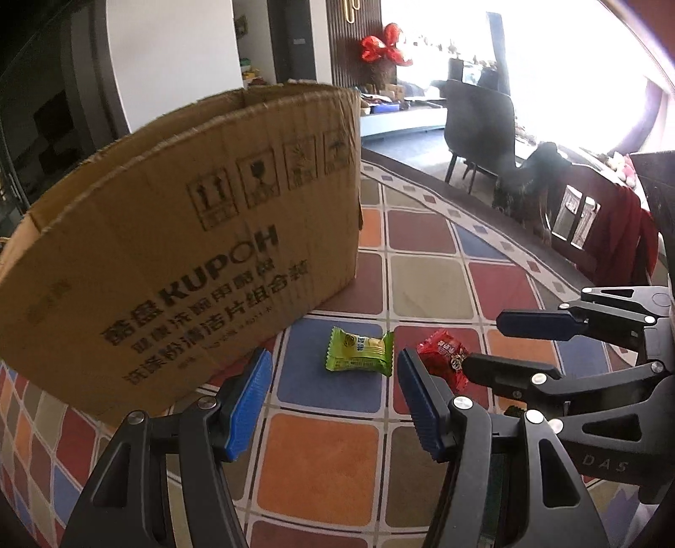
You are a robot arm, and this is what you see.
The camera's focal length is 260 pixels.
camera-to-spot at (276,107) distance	0.083 m
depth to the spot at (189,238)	0.094 m
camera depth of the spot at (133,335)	0.098 m
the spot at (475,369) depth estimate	0.115 m
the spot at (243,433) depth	0.072 m
